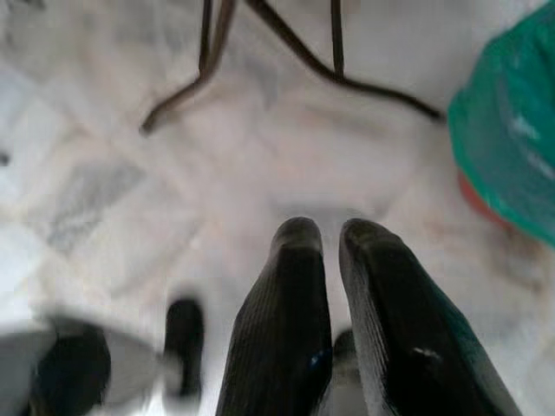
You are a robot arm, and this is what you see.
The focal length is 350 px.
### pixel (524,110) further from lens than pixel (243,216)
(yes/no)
No

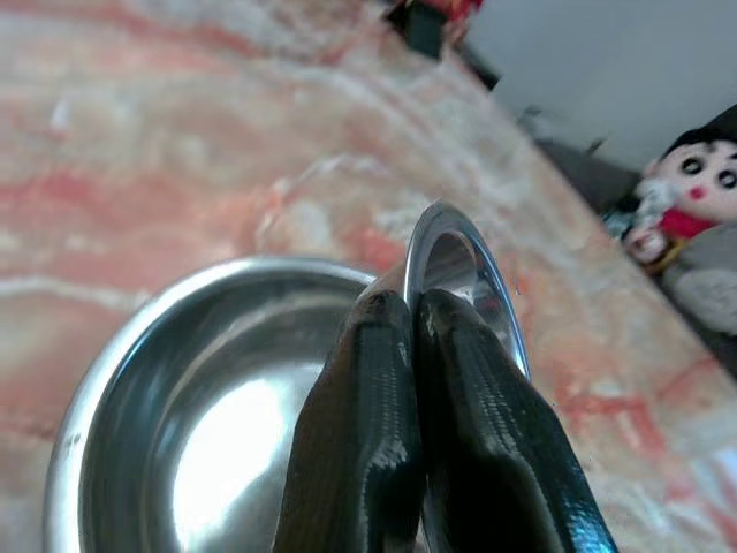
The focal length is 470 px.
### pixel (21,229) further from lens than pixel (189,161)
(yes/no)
No

